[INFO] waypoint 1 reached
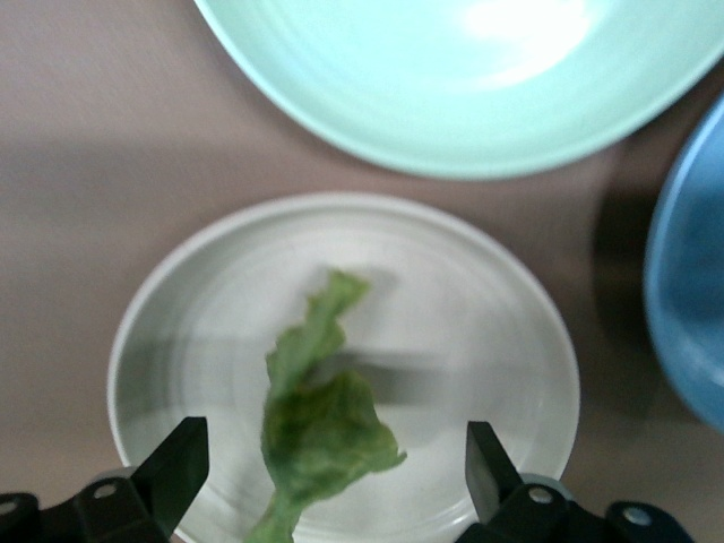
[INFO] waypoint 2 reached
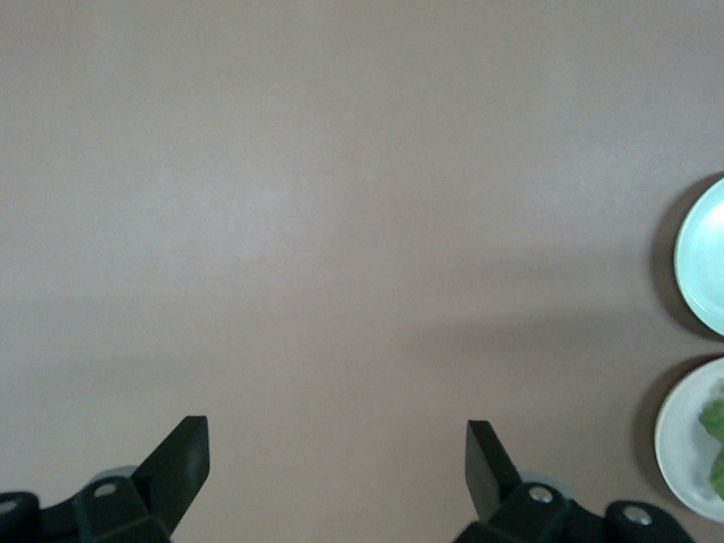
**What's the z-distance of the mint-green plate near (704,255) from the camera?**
0.485 m

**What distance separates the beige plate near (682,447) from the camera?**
0.508 m

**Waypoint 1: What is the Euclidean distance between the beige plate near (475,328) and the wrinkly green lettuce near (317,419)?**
0.075 m

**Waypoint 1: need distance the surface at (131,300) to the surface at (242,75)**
0.106 m

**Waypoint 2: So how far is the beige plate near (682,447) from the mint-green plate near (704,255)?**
0.225 m

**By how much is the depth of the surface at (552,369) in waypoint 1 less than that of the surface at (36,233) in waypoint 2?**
0.345 m

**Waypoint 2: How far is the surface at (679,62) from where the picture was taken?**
0.475 m

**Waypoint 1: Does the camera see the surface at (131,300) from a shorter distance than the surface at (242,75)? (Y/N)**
N

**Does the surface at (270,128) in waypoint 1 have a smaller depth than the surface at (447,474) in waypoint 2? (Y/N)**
Y

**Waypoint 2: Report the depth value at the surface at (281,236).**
0.511 m

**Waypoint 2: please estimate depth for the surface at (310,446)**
0.533 m

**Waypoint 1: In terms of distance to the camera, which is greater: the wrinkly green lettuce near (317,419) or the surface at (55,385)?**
the surface at (55,385)

